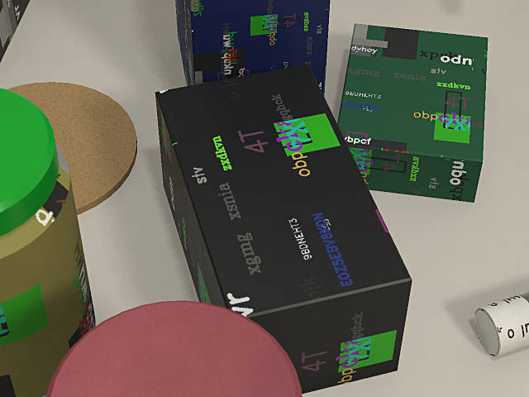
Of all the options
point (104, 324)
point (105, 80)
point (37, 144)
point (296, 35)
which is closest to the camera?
point (104, 324)

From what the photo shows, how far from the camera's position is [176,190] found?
479mm

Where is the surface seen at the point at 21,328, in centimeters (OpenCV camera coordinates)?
(-8.9, 4.8, 40.6)

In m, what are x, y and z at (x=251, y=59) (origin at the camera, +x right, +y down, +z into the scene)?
(-0.006, -0.064, 0.507)

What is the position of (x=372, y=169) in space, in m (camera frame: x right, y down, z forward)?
(0.050, -0.013, 0.515)

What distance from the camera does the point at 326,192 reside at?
0.44 meters

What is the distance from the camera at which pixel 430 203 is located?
1.708ft

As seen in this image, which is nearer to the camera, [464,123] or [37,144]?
[37,144]

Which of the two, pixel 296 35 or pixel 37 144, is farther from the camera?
pixel 296 35

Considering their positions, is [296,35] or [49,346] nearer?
[49,346]

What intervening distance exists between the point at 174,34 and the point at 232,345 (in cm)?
30.1

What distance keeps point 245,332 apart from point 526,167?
0.799ft

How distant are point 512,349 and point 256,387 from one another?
6.48 inches

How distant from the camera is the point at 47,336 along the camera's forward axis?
0.42 meters

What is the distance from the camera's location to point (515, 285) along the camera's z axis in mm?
488

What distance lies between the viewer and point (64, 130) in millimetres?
547

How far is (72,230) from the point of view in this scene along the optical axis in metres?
0.41

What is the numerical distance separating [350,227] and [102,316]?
11.9 cm

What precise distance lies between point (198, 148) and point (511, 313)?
144 millimetres

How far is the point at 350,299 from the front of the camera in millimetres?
410

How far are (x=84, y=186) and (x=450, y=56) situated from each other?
190mm

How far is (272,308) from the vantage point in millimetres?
402

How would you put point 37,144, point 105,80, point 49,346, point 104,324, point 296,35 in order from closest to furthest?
point 104,324, point 37,144, point 49,346, point 296,35, point 105,80
